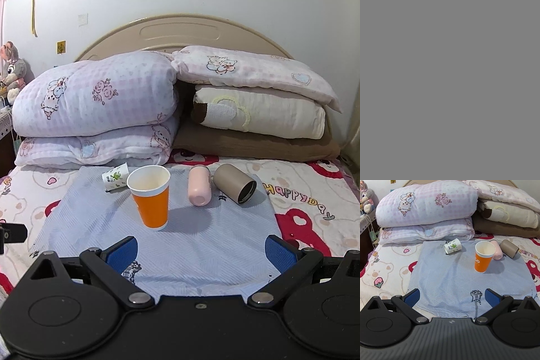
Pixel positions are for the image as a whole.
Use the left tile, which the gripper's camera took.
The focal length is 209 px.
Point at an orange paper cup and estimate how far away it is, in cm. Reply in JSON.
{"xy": [152, 197], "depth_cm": 39.9}
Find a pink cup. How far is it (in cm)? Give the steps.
Pixel: (199, 185)
Edge pixels: (187, 186), (211, 186)
Apparent size = 211 - 187 = 24 px
Actual size ≈ 6.0 cm
Depth = focal length · actual size / apparent size = 209 · 6.0 / 24 = 52.2 cm
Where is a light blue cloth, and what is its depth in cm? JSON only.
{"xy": [203, 243], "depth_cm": 45.8}
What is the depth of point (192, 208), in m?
0.536
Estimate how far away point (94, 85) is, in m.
0.498
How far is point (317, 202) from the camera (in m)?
0.605
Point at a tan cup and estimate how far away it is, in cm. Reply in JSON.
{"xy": [235, 183], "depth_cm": 52.8}
